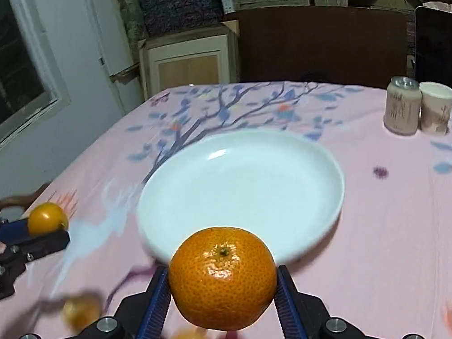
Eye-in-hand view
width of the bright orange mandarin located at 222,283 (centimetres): 4.5
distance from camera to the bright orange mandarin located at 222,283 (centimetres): 10.2
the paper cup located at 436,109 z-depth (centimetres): 35.0
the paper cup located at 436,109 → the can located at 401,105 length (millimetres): 70
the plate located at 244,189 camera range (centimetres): 37.4
